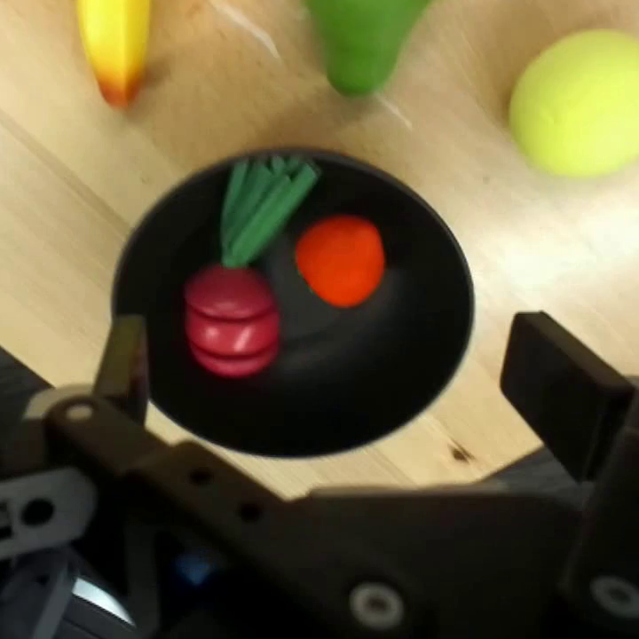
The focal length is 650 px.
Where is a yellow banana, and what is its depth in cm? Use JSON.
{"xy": [114, 29], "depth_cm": 27.8}
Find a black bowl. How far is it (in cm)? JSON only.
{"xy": [358, 374], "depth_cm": 36.7}
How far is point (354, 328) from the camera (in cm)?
37.3
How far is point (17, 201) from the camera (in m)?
0.36
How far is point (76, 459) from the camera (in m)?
0.10
